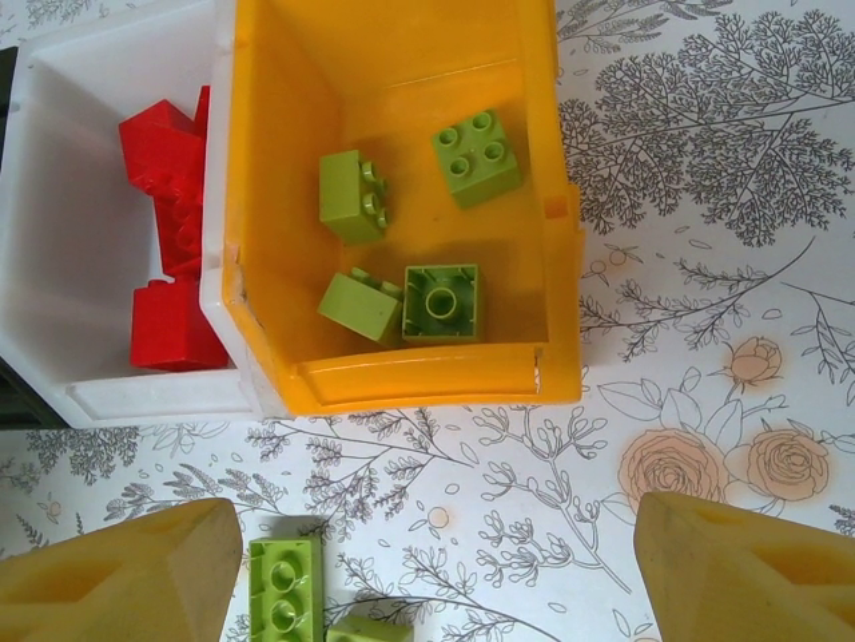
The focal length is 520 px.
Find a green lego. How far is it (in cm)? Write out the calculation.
Pixel: (285, 589)
Endpoints: (249, 588), (323, 588)
Span in pixels = 323 - 249 = 74 px
True span: about 3.4 cm
Distance = focal length * true span / span in pixels = 520 * 3.4 / 74 = 23.9 cm
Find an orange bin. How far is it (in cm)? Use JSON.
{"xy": [561, 268], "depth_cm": 15.9}
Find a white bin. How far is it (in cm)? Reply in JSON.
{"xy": [80, 268], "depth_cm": 25.4}
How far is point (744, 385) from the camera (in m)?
0.203
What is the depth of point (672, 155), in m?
0.228
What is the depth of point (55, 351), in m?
0.237
